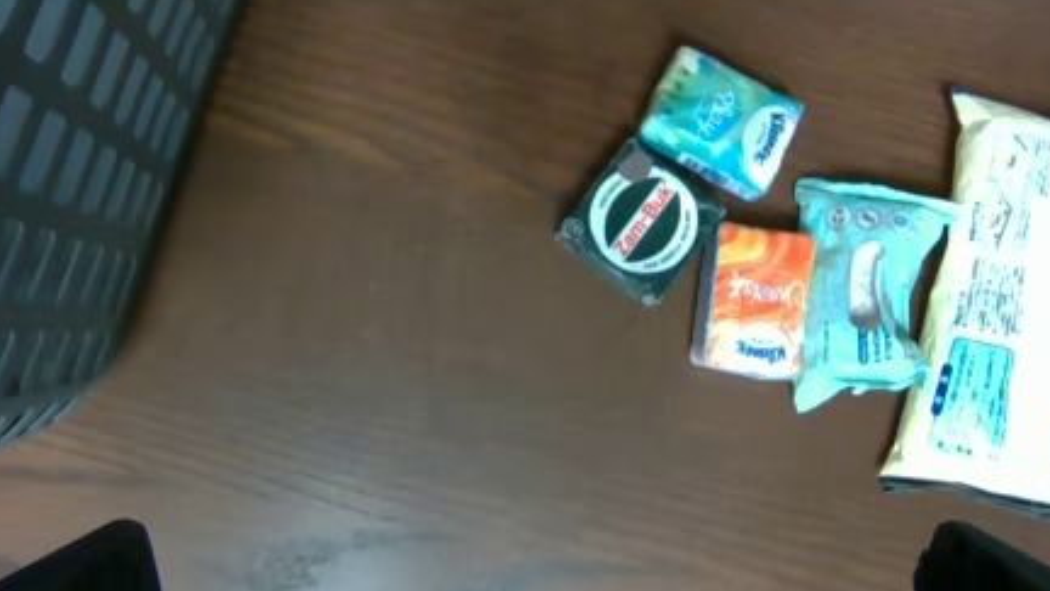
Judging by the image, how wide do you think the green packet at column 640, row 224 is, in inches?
around 2.4in

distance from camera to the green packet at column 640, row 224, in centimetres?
around 40.4cm

